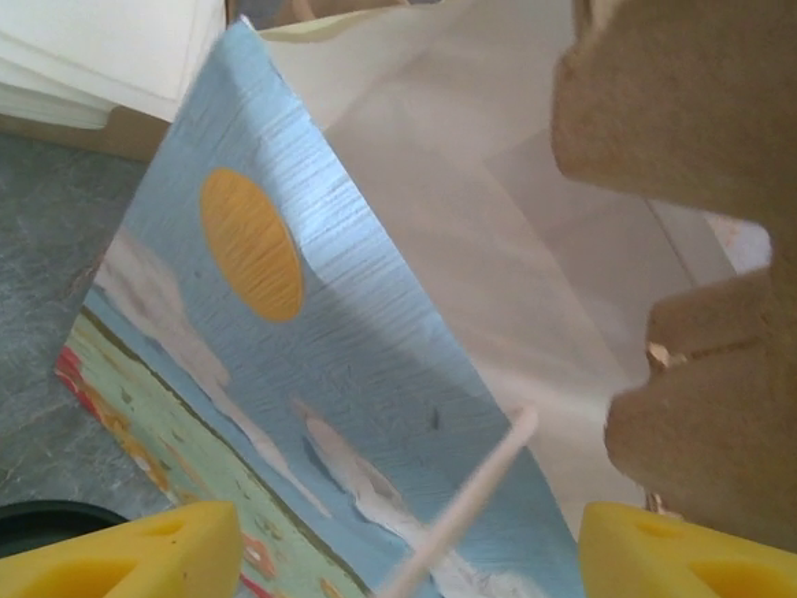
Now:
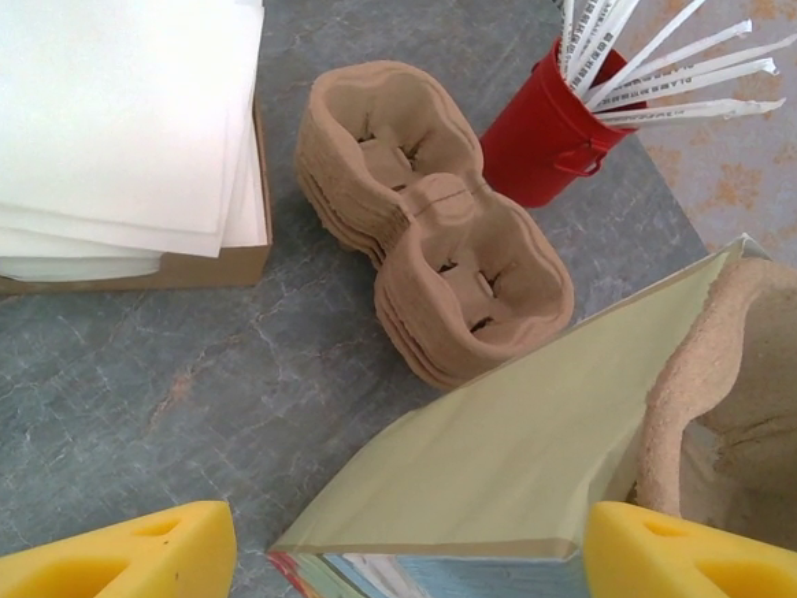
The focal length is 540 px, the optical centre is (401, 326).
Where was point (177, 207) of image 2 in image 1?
[136, 63]
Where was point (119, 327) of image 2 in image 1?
[48, 182]
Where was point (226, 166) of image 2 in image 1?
[193, 37]
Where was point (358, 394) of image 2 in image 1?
hidden
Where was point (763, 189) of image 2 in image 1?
hidden
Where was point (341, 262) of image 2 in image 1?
hidden
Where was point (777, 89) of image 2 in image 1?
hidden
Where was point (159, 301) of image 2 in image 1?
[96, 165]
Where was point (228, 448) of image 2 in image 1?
hidden
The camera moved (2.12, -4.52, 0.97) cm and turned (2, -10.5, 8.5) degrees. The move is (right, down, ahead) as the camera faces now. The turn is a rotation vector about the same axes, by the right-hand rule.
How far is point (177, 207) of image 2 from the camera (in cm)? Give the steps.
Same point in image 1: (136, 63)
Lens distortion: small
Without the rotation = (136, 63) rotated by (-2, 10.5, -8.5) degrees = (222, 135)
Shift in y = 135 - 207 = -72 px
Pixels from centre = 135 - 326 = -191 px
Depth = (focal length · move down - pixels from centre · move ahead) / shift = (540 · (-4.52) - (-191) · 0.97) / (-72) = (-2440.8 - (-185.27)) / (-72) = -2255.53 / (-72) = 31.3 cm
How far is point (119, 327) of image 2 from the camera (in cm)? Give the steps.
Same point in image 1: (48, 182)
Lens distortion: small
Without the rotation = (48, 182) rotated by (-2, 10.5, -8.5) degrees = (163, 256)
Shift in y = 256 - 327 = -71 px
Pixels from centre = 256 - 326 = -70 px
Depth = (focal length · move down - pixels from centre · move ahead) / shift = (540 · (-4.52) - (-70) · 0.97) / (-71) = (-2440.8 - (-67.9)) / (-71) = -2372.9 / (-71) = 33.4 cm
